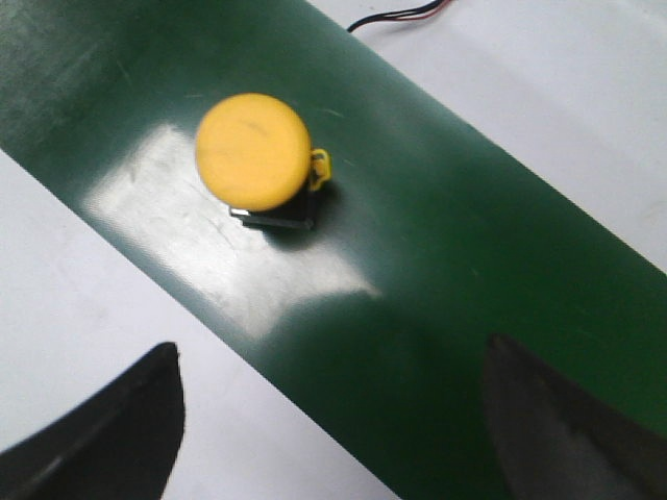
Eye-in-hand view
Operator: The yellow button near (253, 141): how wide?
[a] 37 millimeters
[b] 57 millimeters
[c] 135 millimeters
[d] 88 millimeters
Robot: a
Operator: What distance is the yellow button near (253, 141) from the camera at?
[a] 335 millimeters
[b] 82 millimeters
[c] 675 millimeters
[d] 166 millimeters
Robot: d
